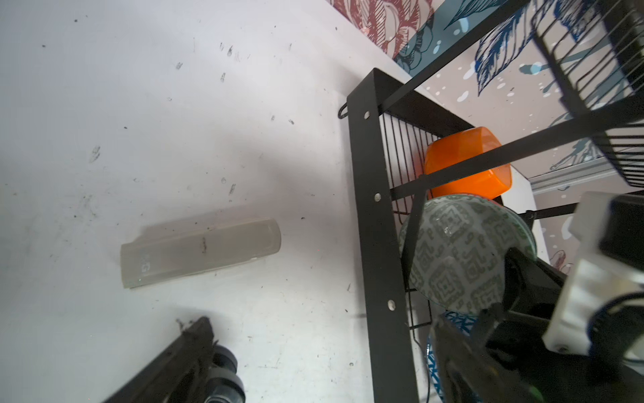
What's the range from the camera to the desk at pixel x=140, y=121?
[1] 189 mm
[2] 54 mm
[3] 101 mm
[1]

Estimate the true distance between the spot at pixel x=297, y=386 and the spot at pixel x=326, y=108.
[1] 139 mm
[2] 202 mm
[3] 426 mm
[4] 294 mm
[4]

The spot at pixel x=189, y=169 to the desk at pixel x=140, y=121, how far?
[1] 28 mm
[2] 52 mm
[2]

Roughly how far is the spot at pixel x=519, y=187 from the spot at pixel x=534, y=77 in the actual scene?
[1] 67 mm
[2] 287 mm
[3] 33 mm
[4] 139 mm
[2]

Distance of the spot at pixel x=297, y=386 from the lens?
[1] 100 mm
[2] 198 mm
[2]

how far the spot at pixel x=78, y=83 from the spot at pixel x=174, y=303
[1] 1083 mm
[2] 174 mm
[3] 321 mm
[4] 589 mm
[2]

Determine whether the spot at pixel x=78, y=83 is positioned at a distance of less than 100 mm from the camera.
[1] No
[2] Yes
[1]

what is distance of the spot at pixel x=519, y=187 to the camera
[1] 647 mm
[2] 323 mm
[1]

